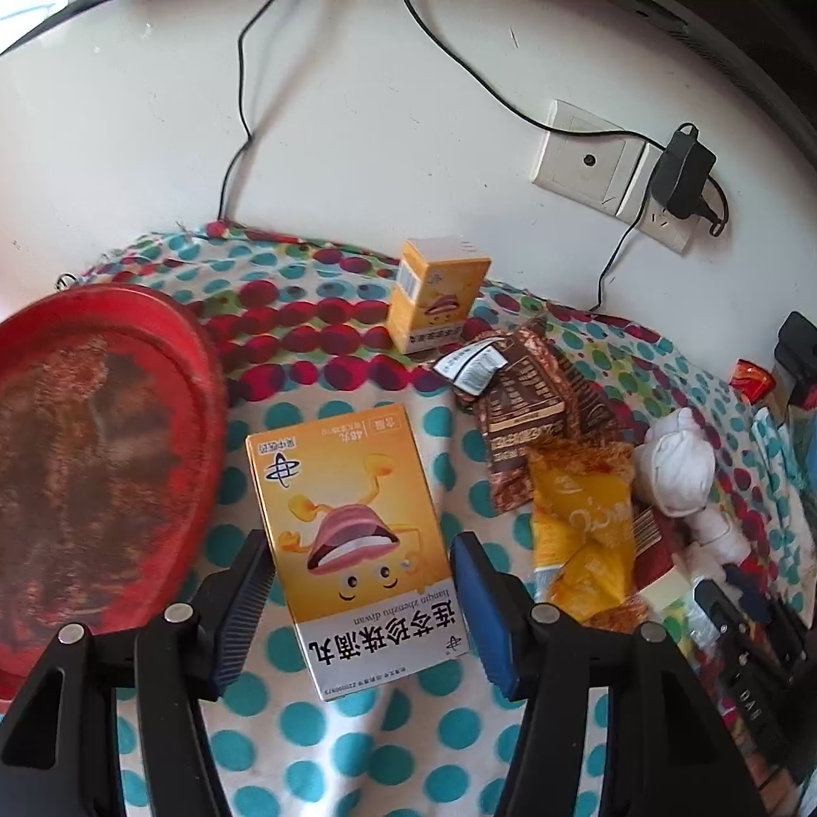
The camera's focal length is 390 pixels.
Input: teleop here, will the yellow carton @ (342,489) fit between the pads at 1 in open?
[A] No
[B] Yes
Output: A
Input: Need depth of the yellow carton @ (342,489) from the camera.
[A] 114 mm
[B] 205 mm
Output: A
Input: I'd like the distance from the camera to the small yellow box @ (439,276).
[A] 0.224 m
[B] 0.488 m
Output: A
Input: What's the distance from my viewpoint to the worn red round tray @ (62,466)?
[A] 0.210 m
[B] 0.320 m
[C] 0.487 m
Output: A
